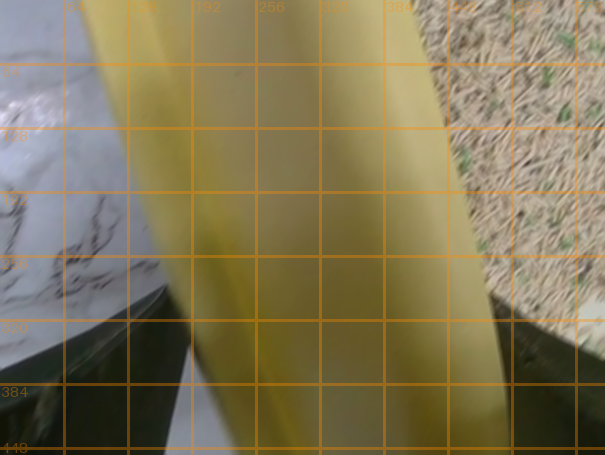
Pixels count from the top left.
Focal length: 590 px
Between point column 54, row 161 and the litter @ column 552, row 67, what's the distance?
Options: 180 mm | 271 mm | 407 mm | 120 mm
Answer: 180 mm
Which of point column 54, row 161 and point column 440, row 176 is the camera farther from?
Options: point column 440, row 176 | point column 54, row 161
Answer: point column 54, row 161
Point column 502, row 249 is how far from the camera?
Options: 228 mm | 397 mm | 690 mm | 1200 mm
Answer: 228 mm
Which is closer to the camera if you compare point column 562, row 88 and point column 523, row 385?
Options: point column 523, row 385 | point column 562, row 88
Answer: point column 523, row 385
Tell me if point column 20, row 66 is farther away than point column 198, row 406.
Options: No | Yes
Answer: No
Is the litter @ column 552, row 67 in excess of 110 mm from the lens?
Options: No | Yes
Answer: Yes
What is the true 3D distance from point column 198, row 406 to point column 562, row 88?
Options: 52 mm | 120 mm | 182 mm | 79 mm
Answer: 182 mm
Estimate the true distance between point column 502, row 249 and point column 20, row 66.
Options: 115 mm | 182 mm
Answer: 182 mm
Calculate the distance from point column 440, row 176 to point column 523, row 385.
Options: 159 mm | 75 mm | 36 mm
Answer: 36 mm
